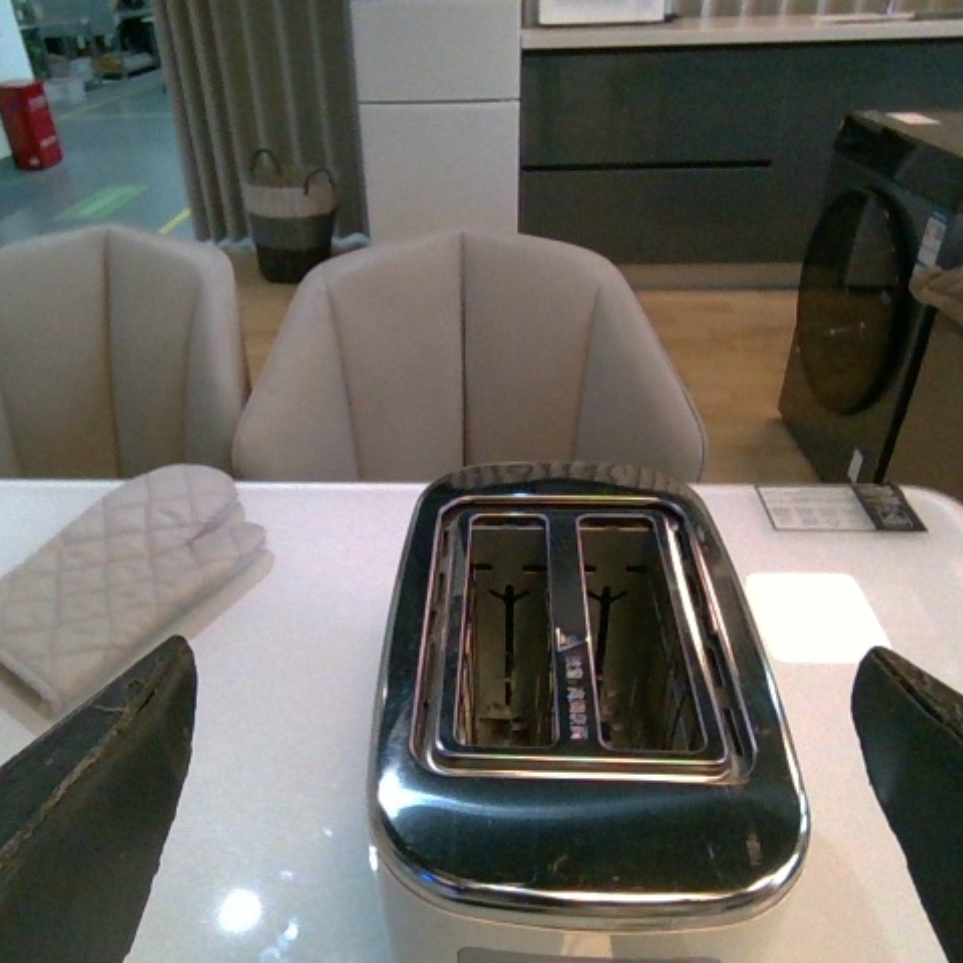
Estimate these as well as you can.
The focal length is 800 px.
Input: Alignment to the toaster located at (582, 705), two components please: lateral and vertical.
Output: right 1 in; down 6 in
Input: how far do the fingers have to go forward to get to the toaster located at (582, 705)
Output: 6 in
